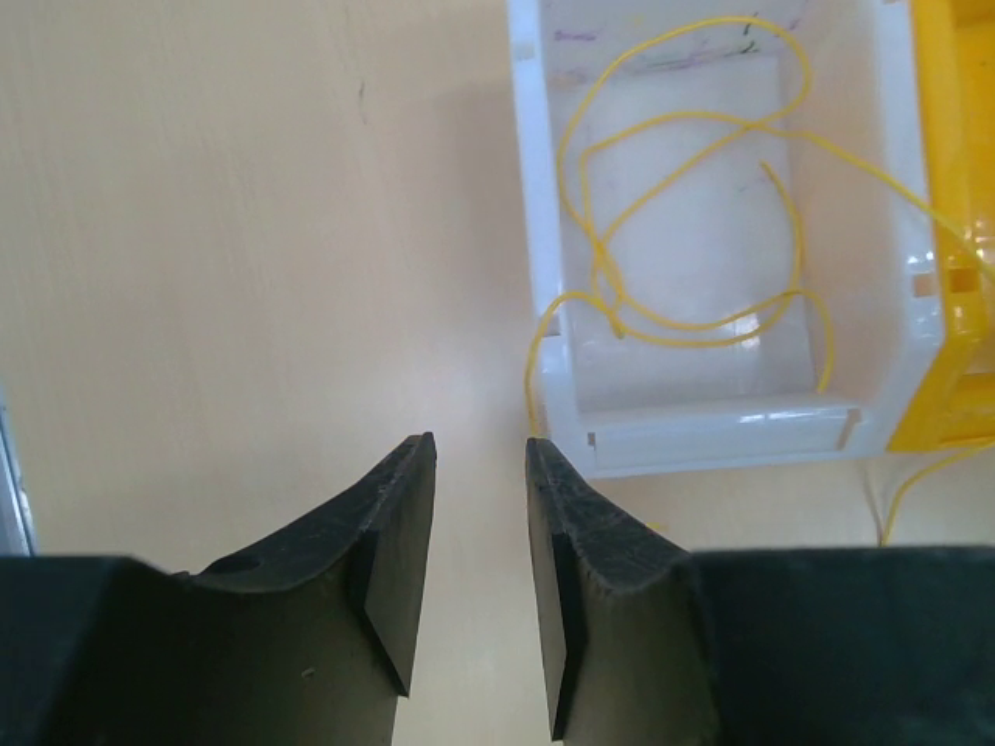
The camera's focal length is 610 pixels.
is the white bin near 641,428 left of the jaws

No

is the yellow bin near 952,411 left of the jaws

No

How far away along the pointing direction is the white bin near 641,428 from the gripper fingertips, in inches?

Roughly 1.7 inches.

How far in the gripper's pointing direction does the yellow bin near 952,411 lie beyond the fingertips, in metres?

Roughly 0.040 metres.

